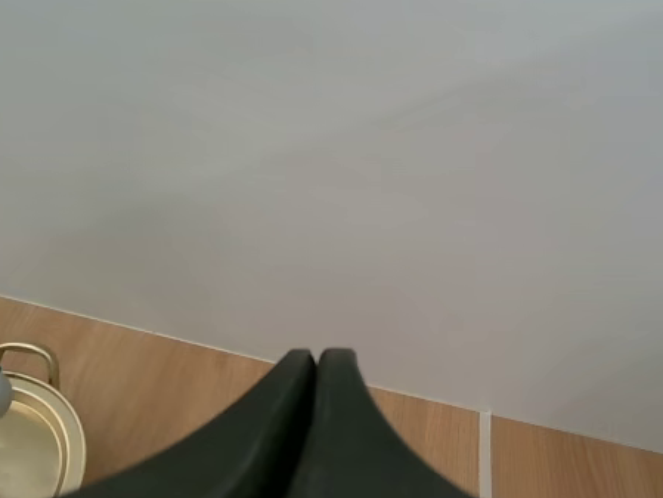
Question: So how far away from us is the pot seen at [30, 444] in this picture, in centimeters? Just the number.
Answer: 44.9

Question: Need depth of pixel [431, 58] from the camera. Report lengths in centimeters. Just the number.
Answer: 34.7

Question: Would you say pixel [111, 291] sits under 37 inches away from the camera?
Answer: Yes.

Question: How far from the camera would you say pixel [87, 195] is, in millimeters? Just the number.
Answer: 494

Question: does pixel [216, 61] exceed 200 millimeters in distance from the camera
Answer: Yes.

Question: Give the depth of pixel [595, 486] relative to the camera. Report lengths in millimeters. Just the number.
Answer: 543

